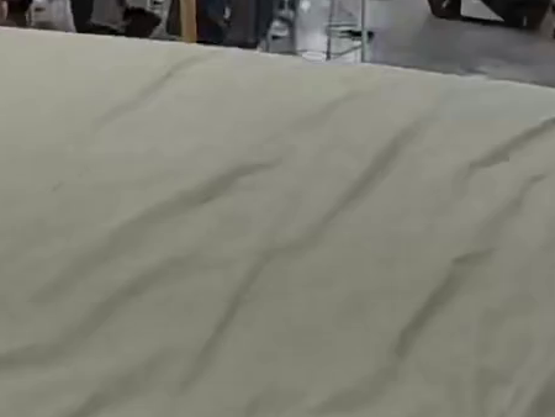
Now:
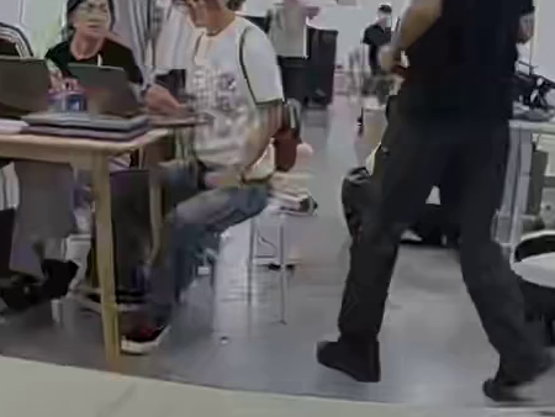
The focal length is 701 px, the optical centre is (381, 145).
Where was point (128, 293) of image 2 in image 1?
[209, 32]
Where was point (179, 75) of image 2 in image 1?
out of view
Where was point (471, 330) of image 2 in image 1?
hidden
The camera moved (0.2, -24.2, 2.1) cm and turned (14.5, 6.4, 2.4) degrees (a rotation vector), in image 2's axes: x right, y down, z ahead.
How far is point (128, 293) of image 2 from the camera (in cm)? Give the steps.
Match in image 1: (209, 32)
Lens distortion: too large to triangulate
Depth: about 221.7 cm
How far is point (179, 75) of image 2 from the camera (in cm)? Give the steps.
Match in image 1: out of view, so can't triangulate
Depth: about 239.1 cm
